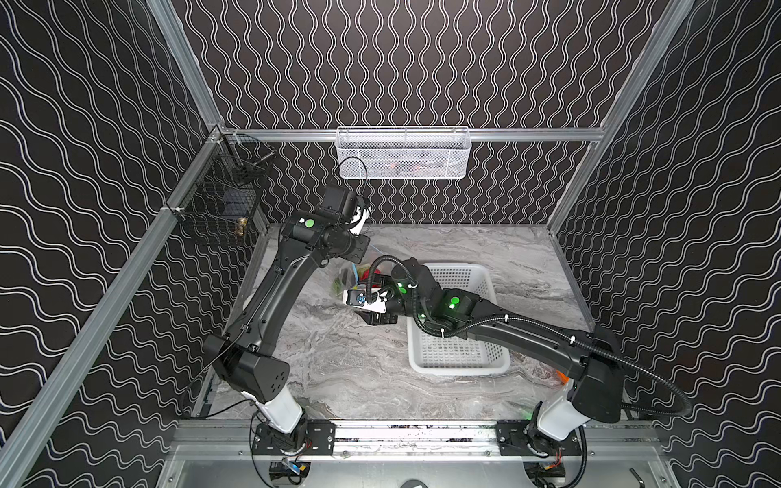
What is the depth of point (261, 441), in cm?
75.0
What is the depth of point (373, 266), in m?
0.522
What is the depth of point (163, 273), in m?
0.736
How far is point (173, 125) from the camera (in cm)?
76.1
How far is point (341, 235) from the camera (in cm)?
55.9
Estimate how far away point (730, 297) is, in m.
0.587
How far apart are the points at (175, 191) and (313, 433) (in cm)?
69.4
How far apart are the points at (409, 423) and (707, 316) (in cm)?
70.4
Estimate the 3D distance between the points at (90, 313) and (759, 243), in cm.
119.6
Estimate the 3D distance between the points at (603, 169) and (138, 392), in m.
1.395
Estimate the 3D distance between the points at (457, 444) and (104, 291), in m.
0.833
